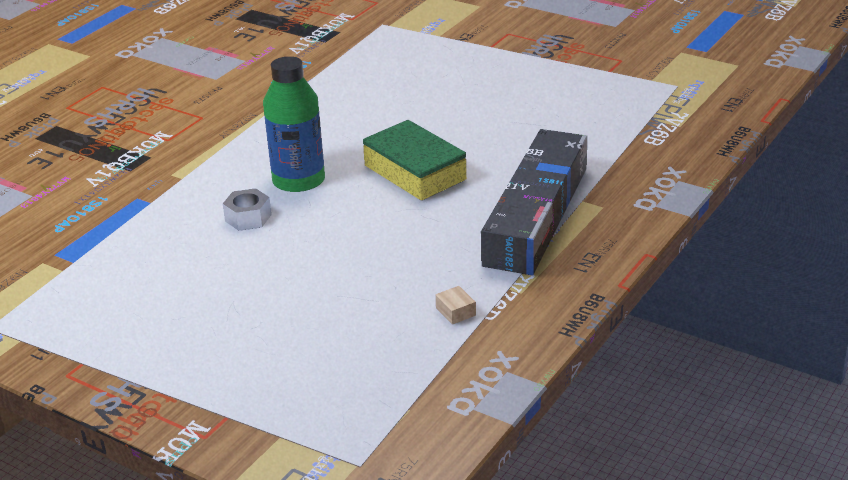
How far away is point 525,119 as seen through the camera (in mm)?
1438

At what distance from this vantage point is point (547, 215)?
3.998 feet

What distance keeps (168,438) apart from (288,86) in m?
0.385

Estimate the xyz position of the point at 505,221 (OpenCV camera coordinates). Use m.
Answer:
(0.072, -0.016, 1.208)

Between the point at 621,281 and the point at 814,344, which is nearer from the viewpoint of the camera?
the point at 621,281

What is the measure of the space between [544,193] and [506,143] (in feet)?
0.548

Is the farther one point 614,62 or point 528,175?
point 614,62

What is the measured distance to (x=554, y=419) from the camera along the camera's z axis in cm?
206.9

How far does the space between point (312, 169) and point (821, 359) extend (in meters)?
1.089

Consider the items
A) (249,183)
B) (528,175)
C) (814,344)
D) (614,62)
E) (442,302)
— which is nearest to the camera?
(442,302)

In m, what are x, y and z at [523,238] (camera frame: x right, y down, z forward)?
(0.086, -0.001, 1.186)

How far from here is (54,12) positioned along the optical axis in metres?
1.713

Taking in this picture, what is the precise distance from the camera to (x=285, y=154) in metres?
1.313

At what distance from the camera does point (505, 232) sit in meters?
1.193

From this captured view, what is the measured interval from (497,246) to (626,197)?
0.174 meters

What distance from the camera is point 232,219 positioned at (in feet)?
4.209

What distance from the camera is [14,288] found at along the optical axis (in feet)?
4.009
